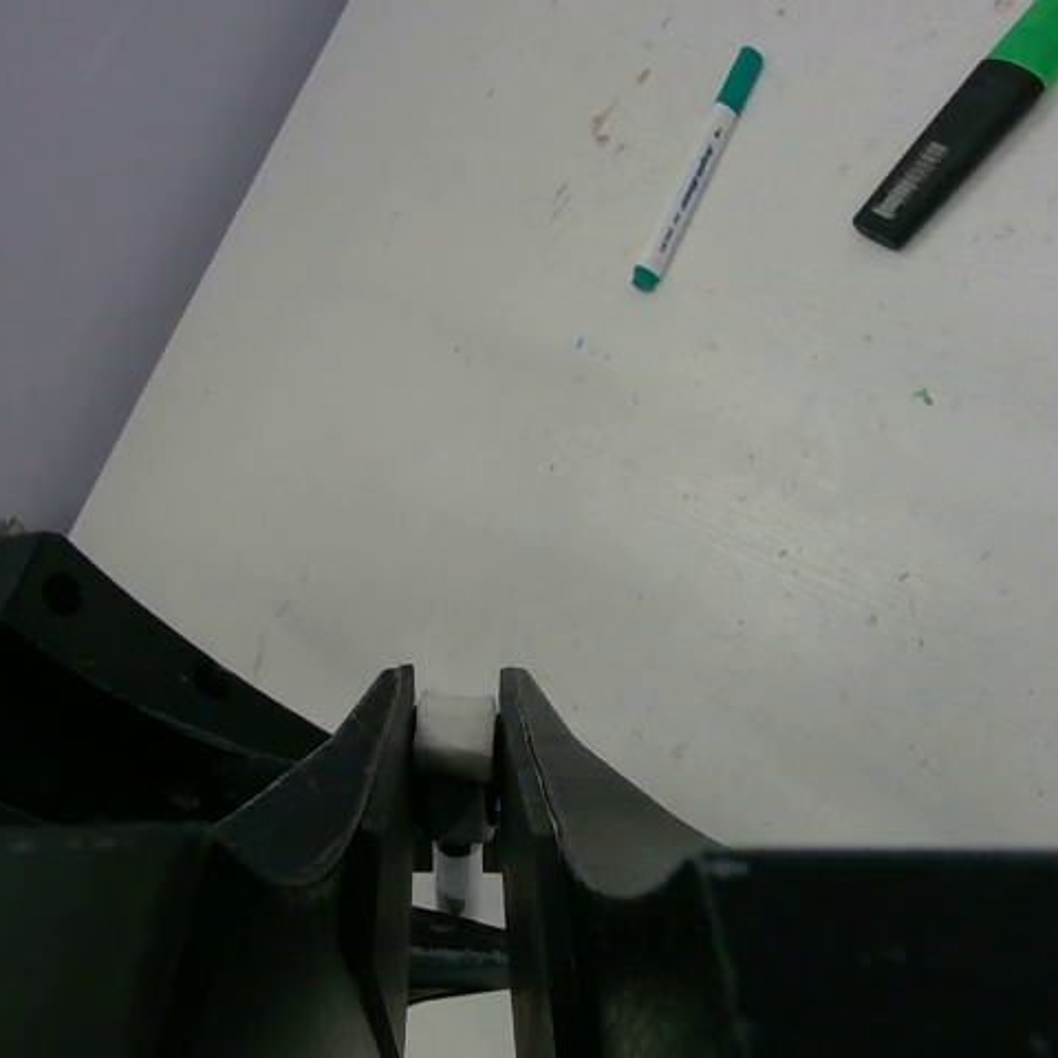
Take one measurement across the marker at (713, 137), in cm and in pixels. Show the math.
Actual span: about 12.4 cm
Edges: (641, 290), (755, 49)
Span in the image = sqrt((755 - 641)^2 + (290 - 49)^2) = 267 px
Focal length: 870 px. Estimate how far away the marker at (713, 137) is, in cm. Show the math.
Depth = focal length * actual span / span in the image = 870 * 12.4 / 267 = 40.4 cm
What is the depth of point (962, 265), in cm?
32.5
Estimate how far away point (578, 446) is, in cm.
40.8
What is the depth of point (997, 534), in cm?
29.4
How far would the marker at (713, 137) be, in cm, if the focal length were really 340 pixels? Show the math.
Depth = focal length * actual span / span in the image = 340 * 12.4 / 267 = 15.8 cm
